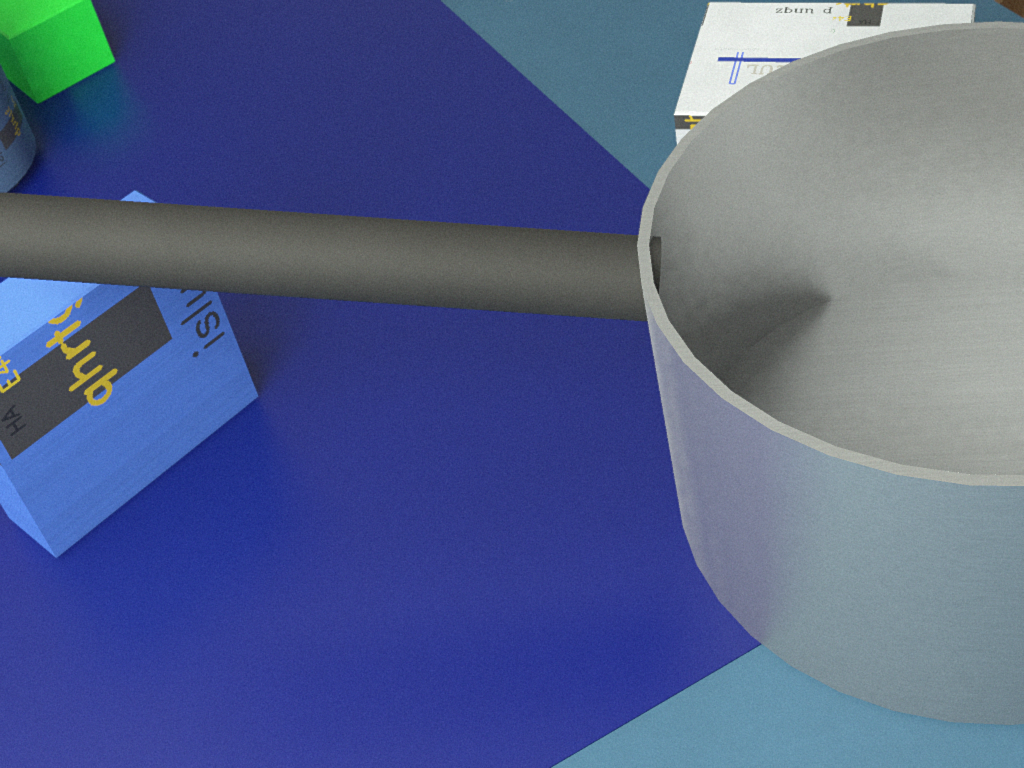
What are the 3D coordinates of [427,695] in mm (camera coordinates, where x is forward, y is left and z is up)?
(422, 23, -84)

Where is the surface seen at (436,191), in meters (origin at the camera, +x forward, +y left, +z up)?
(0.577, 0.028, 0.071)

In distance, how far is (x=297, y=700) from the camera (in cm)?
42.8

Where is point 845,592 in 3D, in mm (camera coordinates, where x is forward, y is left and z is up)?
(369, -79, -49)

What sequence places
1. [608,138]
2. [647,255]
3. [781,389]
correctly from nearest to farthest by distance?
[647,255] → [781,389] → [608,138]

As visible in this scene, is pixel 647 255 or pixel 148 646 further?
pixel 148 646

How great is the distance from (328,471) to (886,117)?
20.0 centimetres

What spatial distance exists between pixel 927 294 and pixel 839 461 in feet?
0.577

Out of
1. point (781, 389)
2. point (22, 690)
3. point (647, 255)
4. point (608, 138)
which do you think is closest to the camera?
point (647, 255)

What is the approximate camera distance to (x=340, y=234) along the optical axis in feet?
1.289

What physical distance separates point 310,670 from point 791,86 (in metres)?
0.212

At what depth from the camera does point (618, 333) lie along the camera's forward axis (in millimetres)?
509

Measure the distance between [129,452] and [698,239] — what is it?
0.613 ft

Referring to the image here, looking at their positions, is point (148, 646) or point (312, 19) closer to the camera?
point (148, 646)

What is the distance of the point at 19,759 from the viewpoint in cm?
42.9

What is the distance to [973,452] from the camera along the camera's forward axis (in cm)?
44.5

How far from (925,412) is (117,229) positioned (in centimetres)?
23.6

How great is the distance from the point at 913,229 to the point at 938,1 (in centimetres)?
16.9

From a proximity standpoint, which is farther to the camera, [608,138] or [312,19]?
[312,19]

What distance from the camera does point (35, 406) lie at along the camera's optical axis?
0.447 meters

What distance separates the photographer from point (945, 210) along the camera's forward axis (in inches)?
18.84

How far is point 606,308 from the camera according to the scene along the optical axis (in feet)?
1.293

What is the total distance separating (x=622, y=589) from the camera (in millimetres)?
436
